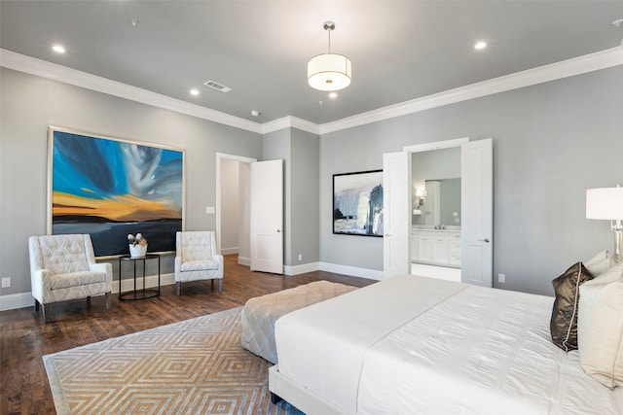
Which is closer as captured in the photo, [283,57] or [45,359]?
[45,359]

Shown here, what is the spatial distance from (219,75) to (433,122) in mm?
3296

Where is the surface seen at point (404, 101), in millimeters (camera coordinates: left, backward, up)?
(-1526, -5000, 1741)

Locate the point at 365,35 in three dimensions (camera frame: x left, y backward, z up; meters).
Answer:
(-0.56, -3.13, 1.77)

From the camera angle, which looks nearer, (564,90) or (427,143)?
(564,90)

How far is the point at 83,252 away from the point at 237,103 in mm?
3107

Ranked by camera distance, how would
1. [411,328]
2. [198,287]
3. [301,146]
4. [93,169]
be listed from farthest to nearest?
1. [301,146]
2. [198,287]
3. [93,169]
4. [411,328]

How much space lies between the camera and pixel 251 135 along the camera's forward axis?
6211 mm

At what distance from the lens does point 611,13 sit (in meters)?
2.79

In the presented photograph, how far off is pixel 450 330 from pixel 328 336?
2.20 ft

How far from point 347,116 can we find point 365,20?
290cm

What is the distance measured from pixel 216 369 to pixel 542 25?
4.29 m

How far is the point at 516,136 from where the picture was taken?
4.07 m

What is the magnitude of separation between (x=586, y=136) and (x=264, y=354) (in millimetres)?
4318

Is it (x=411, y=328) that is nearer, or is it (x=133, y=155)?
(x=411, y=328)

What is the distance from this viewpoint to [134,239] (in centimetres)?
436

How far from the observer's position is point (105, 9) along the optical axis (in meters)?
2.75

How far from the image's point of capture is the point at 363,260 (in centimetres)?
573

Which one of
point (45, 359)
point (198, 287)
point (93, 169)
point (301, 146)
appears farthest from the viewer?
point (301, 146)

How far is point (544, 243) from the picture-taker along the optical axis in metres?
3.85

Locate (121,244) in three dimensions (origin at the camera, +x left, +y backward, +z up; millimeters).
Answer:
(2777, -4445, -540)

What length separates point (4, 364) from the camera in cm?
238

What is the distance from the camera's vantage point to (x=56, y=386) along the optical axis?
210 centimetres
